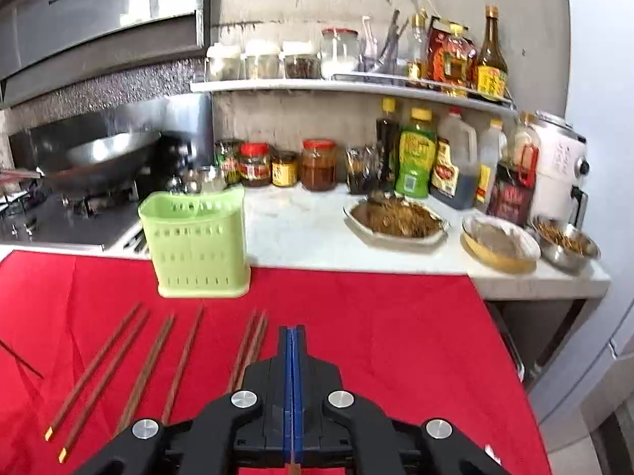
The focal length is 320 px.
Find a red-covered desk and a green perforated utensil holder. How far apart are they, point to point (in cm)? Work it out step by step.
Red-covered desk: pixel (388, 344), depth ≈ 37.7 cm
Green perforated utensil holder: pixel (196, 246), depth ≈ 41.2 cm
Offset in the image plane ≈ 27.9 cm
Depth offset = 41.2 - 37.7 = 3.5 cm
Distance = √(offset in the image plane² + depth offset²) = √(27.9² + 3.5²) = 28.1 cm
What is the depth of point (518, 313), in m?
0.855
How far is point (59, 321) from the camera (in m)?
0.390
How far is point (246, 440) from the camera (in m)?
0.066
